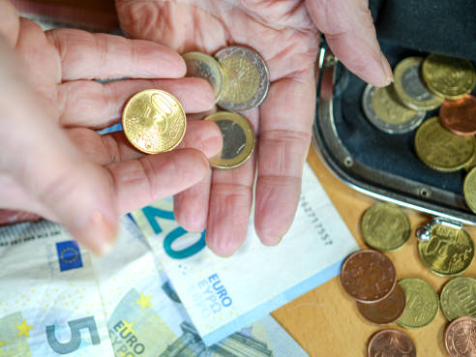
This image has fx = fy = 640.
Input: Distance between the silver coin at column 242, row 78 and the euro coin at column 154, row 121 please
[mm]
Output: 43
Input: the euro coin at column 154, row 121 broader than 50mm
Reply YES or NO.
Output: NO.
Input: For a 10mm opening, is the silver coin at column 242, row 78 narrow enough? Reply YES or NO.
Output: NO.
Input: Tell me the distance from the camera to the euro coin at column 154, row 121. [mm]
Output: 232
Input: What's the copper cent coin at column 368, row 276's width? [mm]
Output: 21
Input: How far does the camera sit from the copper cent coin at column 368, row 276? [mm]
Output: 255
